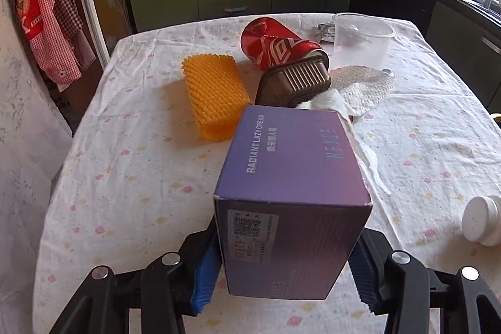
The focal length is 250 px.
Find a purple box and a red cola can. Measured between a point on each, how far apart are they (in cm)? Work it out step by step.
Purple box: at (291, 196), depth ≈ 7.7 cm
Red cola can: at (268, 42), depth ≈ 26.7 cm
Gap in the image plane ≈ 13.8 cm
Depth gap = 26.7 − 7.7 = 19.0 cm
Straight-line distance = √(gap in the image plane² + depth gap²) = √(13.8² + 19.0²) = 23.5 cm
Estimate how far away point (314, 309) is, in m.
0.142
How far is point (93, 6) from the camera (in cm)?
60.9
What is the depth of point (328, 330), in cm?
13.2
